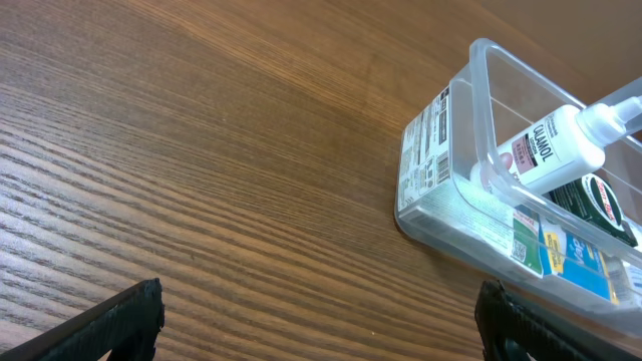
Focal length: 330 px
**After going 6 cm forward, am I still short of the container seen at 489,229?**
yes

**how far till the fingertips are even with the small white bottle seen at 554,151**
Approx. 14.7 cm.

**The container seen at 489,229: left or right of the hand?**
Should be right.

**Tell me the sideways offset of the small white bottle seen at 554,151 relative to the end effector.**
I'd say 16.8 cm right.

